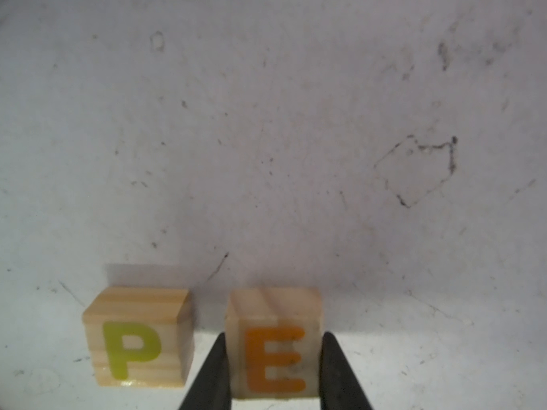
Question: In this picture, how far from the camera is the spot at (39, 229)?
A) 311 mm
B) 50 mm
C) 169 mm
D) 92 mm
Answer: D) 92 mm

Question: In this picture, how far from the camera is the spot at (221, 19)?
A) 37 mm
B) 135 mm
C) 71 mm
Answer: C) 71 mm

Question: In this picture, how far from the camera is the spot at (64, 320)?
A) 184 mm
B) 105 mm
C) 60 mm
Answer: B) 105 mm

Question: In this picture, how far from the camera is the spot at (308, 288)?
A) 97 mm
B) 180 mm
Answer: A) 97 mm

